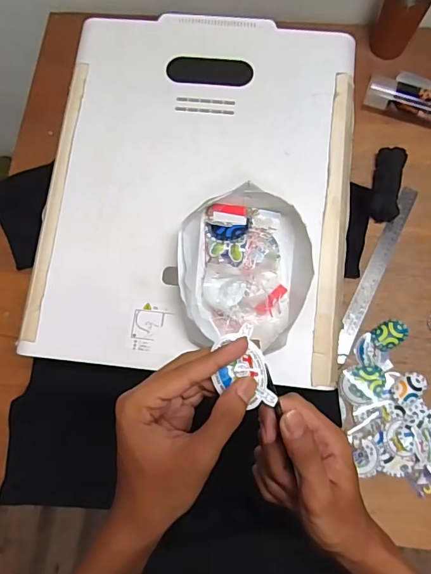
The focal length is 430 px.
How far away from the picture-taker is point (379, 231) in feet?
2.400

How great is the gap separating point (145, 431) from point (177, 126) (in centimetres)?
44.5

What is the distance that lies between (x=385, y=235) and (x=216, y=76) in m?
0.373

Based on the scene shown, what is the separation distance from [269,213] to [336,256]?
0.335ft

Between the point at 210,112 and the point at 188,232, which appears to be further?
the point at 210,112

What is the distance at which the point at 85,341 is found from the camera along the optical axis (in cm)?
54.6

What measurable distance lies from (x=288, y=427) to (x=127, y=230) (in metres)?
0.360

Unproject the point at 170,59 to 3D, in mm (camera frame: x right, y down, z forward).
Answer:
(-64, -327, 623)

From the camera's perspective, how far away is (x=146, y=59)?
2.044ft

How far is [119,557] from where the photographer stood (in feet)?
0.953

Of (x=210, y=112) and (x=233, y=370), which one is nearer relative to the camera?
(x=233, y=370)

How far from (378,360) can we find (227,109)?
44.2 centimetres

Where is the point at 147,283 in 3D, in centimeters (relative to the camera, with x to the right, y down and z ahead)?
(-8.7, -0.4, 55.8)

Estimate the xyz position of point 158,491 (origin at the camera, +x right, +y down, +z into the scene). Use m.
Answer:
(-0.038, 0.136, 0.287)

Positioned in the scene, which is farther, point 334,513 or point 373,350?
point 373,350

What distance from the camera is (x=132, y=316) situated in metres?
0.549

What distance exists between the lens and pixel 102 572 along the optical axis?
291mm

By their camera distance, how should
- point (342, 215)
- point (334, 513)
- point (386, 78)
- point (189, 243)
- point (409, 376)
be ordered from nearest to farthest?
point (334, 513) < point (189, 243) < point (342, 215) < point (409, 376) < point (386, 78)

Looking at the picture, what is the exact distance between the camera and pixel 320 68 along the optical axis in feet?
1.985

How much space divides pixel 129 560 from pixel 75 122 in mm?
545

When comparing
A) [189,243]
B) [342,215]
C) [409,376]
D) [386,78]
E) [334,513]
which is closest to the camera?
[334,513]

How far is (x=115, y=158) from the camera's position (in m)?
0.595

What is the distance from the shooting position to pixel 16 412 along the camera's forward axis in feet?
2.149
